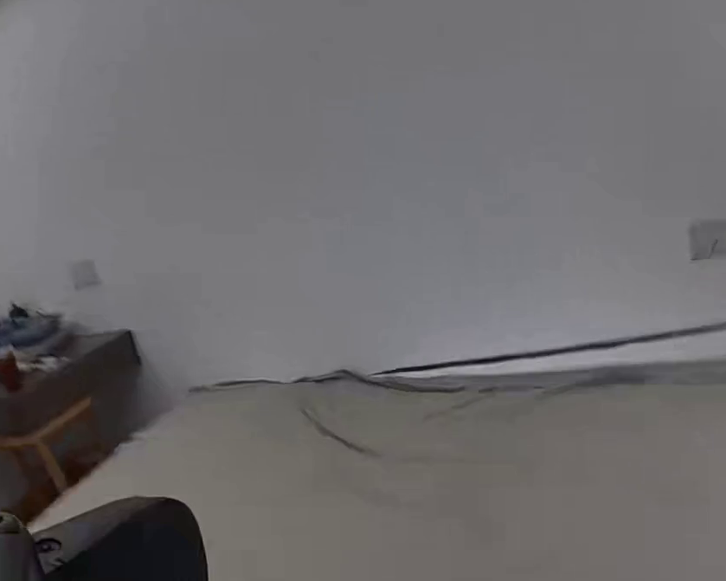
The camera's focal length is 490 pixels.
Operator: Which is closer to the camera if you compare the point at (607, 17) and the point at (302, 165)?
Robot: point at (607, 17)
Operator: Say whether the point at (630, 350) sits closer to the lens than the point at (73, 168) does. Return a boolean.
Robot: True
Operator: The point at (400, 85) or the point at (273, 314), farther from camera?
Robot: point at (273, 314)
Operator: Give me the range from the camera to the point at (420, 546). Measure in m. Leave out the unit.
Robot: 0.72
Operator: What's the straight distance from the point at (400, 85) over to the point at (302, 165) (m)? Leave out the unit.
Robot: 0.36
